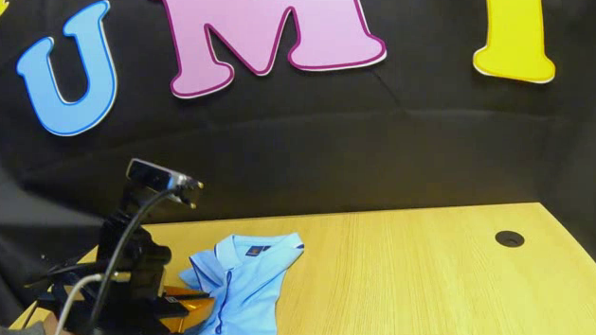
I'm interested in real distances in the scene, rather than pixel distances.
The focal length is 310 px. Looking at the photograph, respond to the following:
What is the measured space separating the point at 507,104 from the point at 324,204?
0.434 meters

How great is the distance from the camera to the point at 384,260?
431mm

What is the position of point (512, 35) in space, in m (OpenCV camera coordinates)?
(0.356, -0.290, 0.381)

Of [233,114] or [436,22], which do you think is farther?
[233,114]

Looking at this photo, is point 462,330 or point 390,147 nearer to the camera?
point 462,330

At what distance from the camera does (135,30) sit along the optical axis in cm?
44.7

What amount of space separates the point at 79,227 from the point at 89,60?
558 millimetres

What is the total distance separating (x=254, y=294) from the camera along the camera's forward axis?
0.410 metres

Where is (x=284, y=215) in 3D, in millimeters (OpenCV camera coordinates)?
(-29, 117, 652)

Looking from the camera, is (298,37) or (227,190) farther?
(227,190)

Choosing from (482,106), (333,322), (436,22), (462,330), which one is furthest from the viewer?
(482,106)

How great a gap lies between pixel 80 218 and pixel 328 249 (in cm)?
72.4

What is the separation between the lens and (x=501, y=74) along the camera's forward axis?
0.423 meters

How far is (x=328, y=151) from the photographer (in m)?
0.553

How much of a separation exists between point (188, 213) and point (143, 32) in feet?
1.580

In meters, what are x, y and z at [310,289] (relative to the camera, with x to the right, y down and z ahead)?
(0.017, 0.195, 0.397)

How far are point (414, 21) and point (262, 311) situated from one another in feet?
1.806

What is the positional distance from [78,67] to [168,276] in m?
0.525

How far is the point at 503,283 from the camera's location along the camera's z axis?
1.028 feet

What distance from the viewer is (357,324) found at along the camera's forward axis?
12.22 inches

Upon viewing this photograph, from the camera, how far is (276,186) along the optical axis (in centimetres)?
61.2

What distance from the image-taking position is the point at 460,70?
0.440 m

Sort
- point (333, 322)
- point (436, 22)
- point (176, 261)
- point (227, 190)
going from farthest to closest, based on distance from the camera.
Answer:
point (227, 190) → point (176, 261) → point (436, 22) → point (333, 322)
